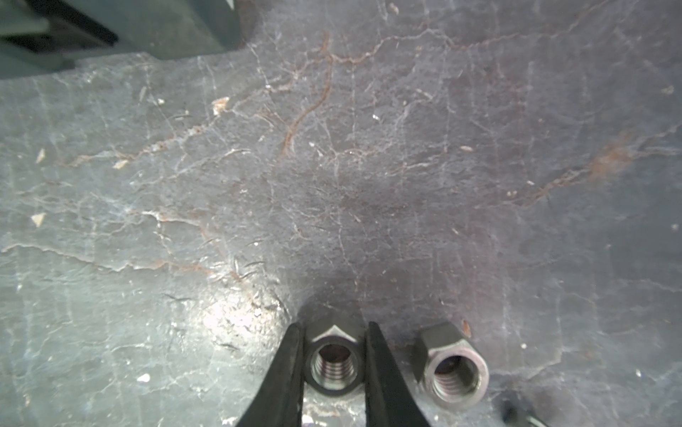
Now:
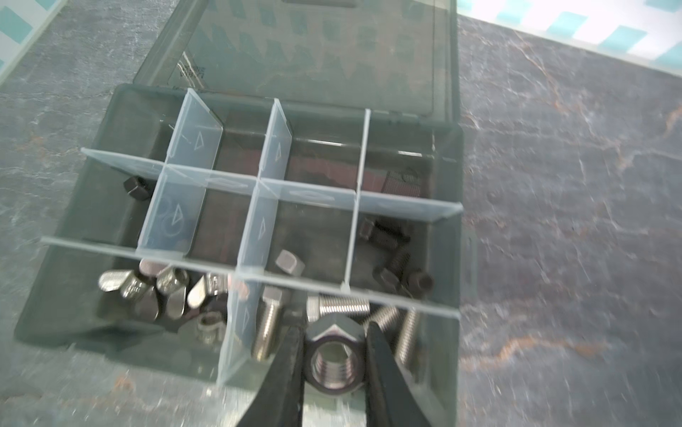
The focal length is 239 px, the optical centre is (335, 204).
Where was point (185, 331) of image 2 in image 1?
out of view
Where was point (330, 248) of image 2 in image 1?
out of view
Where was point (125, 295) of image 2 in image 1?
out of view
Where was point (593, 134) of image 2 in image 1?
out of view
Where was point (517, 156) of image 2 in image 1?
out of view
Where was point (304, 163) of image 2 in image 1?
out of view
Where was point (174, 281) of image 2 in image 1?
out of view
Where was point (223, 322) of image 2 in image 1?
out of view
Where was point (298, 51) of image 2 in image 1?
out of view
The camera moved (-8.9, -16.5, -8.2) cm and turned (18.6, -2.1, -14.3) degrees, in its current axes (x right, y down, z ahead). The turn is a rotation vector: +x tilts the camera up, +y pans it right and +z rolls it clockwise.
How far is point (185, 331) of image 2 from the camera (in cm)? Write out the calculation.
In image 1: out of view, so can't triangulate
Estimated depth ~ 19.3 cm
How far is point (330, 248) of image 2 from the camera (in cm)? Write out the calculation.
In image 1: out of view, so can't triangulate
Estimated depth ~ 21.5 cm
